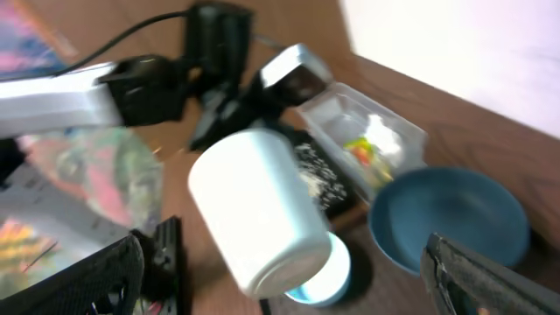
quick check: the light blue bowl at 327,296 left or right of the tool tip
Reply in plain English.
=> Easy: right.
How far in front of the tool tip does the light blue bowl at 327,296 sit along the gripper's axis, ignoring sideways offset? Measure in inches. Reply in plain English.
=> 8.5 inches.
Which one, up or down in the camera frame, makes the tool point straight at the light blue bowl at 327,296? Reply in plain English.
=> Camera frame says down.
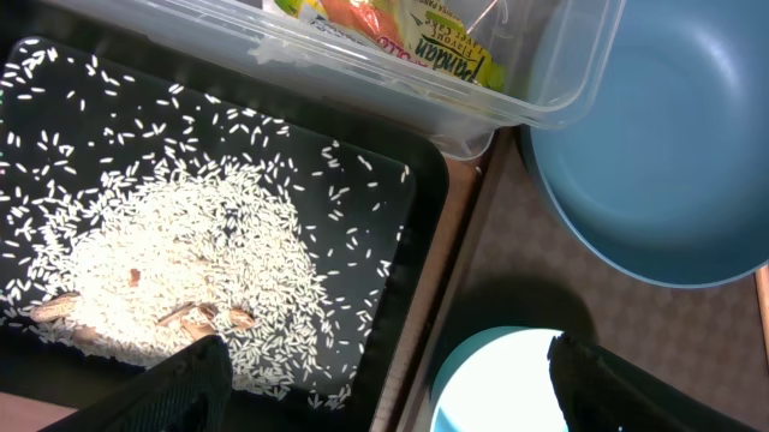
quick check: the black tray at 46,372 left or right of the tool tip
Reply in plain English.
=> Easy: left.
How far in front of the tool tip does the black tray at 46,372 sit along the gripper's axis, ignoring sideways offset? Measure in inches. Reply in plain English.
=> 3.3 inches.
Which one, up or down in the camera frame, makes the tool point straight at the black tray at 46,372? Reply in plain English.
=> Camera frame says down.
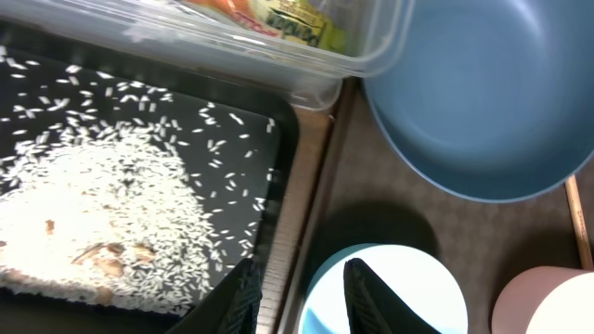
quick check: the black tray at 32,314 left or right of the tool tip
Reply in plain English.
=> Easy: left.
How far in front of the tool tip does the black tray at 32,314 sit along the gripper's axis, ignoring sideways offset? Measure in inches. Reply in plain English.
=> 2.9 inches.
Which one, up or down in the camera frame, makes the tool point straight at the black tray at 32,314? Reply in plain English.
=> Camera frame says down.
